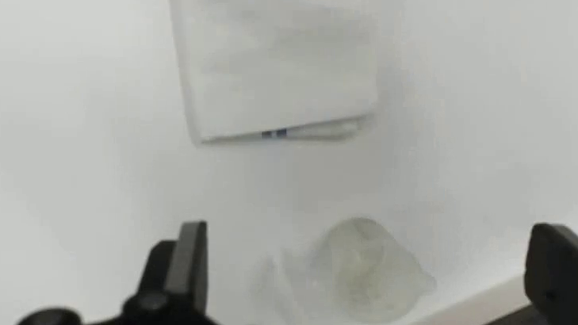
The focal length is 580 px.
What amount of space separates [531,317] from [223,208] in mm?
335

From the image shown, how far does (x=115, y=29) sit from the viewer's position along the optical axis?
538mm

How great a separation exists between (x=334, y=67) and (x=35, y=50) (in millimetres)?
281

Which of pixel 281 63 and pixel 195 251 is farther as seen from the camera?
pixel 281 63

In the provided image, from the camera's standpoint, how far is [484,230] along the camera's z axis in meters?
0.628

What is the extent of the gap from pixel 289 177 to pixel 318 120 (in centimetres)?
6.8

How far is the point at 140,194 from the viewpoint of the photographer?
0.584m

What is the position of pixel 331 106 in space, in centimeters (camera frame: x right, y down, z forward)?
(4.0, -5.4, 56.5)

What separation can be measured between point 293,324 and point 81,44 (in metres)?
0.366

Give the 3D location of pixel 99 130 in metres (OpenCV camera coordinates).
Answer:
(-0.186, -0.031, 0.562)

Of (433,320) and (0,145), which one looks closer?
(0,145)

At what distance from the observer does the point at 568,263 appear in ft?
0.475

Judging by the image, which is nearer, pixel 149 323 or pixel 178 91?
pixel 149 323

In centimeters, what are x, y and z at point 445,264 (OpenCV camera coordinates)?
(16.9, 11.1, 63.6)

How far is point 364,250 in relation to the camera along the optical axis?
618 mm

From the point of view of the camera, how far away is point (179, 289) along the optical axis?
120 mm

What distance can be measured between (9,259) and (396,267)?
1.347 feet

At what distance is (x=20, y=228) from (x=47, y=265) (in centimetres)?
4.8

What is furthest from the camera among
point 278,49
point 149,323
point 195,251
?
point 278,49

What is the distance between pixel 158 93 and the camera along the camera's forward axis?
21.95 inches

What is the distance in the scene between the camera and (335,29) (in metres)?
0.548

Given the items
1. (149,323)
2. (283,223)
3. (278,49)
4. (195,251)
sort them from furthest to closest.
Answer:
(283,223)
(278,49)
(195,251)
(149,323)

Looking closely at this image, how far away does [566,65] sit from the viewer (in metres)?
0.583
